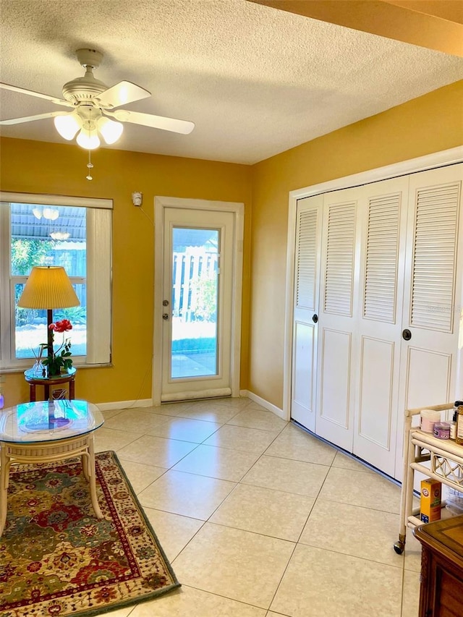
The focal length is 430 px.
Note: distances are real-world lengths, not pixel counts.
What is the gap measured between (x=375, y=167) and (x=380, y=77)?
664mm

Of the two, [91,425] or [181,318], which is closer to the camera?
[91,425]

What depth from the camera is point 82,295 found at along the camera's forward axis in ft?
13.1

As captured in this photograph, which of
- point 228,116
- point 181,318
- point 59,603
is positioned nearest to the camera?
point 59,603

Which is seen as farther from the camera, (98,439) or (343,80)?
(98,439)

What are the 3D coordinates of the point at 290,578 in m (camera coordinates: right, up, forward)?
(0.27, -1.22, 1.96)

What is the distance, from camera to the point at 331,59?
2.16 metres

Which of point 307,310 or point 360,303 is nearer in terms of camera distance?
point 360,303

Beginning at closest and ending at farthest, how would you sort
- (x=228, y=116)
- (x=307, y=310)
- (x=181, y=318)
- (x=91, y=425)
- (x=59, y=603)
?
(x=59, y=603) → (x=91, y=425) → (x=228, y=116) → (x=307, y=310) → (x=181, y=318)

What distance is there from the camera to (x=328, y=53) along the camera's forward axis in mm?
2096

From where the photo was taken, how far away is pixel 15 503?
2520 mm

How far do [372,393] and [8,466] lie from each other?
226cm

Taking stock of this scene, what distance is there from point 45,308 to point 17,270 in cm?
84

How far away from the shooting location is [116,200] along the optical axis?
403 centimetres

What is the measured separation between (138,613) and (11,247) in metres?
3.04

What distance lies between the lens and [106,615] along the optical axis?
1727 mm

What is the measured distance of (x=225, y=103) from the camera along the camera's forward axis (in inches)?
110

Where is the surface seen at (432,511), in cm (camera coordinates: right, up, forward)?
(95, -96, 205)

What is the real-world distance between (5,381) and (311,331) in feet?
8.72

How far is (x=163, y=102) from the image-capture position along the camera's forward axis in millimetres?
2789

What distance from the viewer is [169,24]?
188 cm

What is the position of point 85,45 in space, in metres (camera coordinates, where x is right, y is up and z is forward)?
(-0.70, 1.25, 2.06)

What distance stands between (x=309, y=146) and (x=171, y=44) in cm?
181
